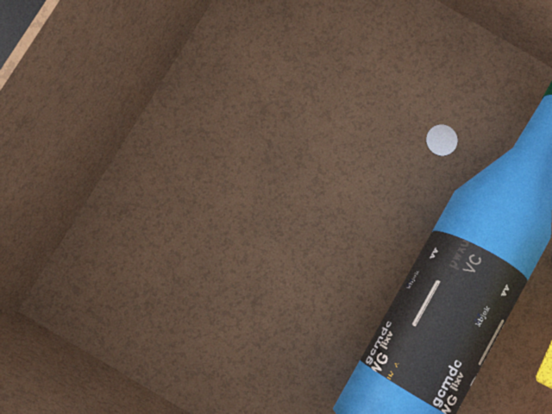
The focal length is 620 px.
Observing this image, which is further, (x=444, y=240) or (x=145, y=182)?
(x=145, y=182)

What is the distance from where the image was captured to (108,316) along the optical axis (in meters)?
0.486

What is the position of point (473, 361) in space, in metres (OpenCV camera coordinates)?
(0.135, 0.106, 0.425)

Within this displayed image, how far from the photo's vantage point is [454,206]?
1.489ft

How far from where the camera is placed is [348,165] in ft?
1.654

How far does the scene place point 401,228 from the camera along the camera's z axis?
501mm

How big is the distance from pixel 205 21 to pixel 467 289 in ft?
0.961

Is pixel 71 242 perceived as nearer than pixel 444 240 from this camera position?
No

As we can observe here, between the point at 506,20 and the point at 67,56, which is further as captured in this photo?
the point at 506,20

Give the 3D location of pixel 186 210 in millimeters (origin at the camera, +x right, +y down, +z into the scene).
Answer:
(-71, 2, 495)

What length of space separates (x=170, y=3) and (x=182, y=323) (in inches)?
9.38

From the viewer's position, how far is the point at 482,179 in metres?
0.453

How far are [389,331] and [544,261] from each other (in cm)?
15.8

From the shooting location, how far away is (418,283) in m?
0.441

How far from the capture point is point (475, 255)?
1.402ft

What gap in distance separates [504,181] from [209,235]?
225 mm

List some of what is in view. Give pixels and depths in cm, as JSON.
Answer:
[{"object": "coin", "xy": [442, 140], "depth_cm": 50.7}]

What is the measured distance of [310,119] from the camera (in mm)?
506
